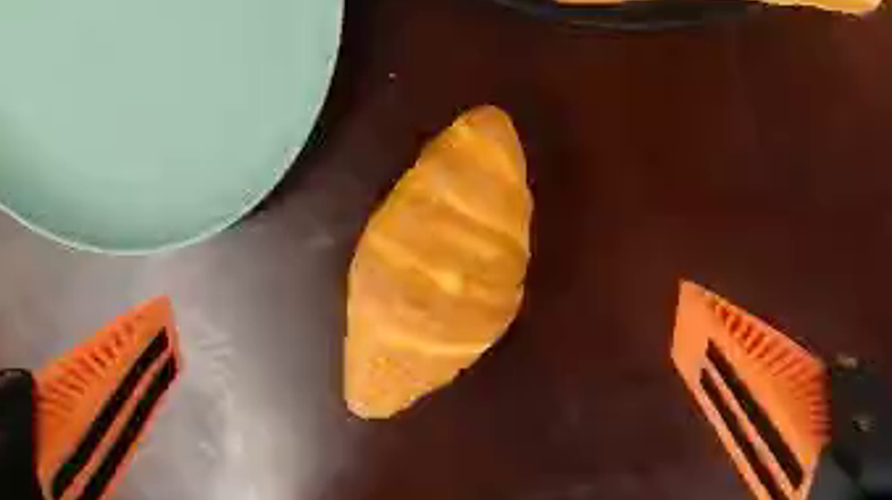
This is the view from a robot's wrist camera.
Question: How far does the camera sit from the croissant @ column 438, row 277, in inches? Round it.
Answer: That's 9 in.

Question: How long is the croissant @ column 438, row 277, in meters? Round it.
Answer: Somewhere around 0.10 m.

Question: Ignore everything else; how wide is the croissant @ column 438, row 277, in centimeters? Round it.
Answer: Best guess: 7 cm.

